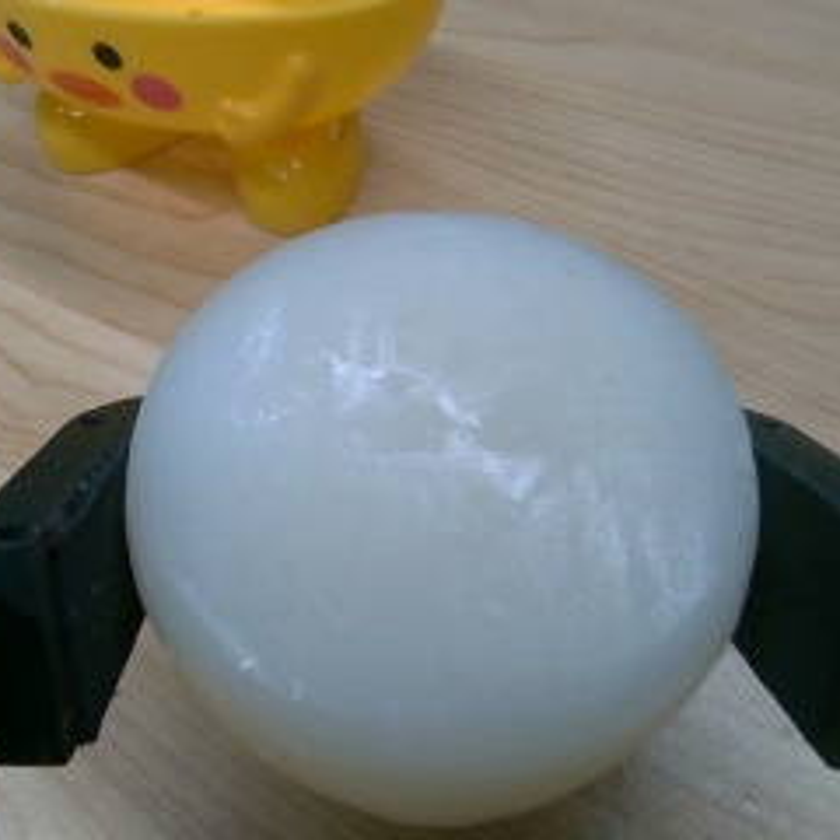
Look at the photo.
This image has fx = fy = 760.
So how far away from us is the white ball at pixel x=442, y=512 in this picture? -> Roughly 6.8 cm
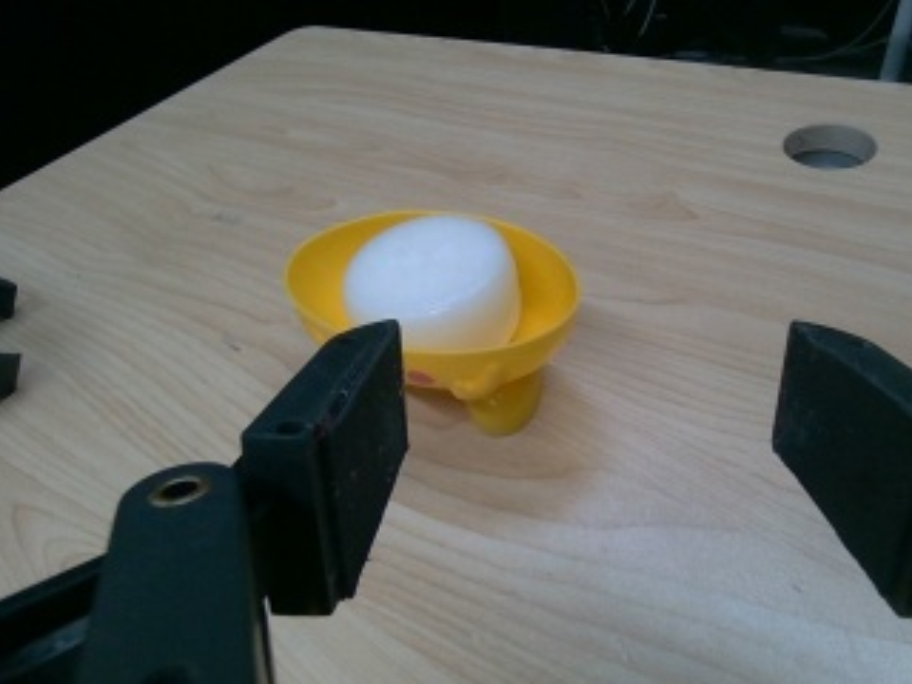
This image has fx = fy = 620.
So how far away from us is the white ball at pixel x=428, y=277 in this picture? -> Roughly 22.0 cm
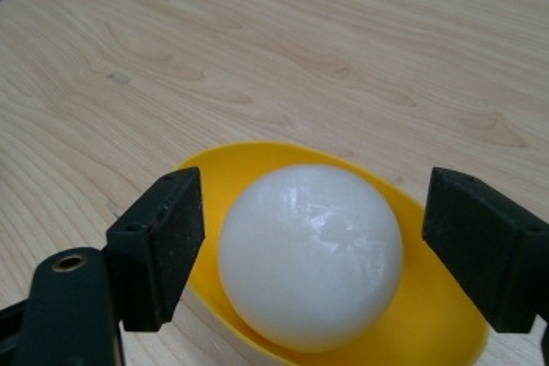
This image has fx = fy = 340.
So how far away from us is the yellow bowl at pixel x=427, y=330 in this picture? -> Roughly 11.6 cm
